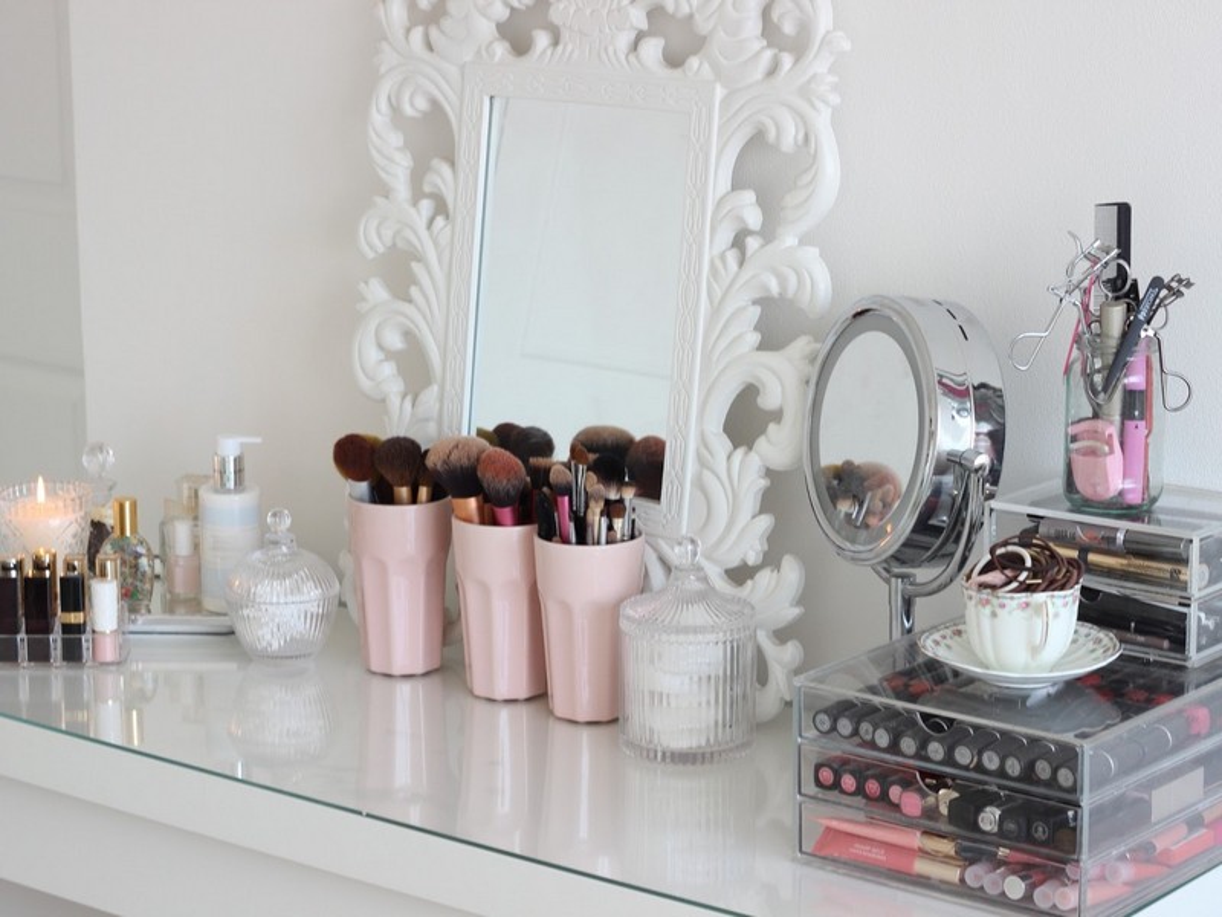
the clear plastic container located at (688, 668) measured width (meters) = 0.10
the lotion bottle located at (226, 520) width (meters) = 0.05
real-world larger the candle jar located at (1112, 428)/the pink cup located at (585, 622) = pink cup
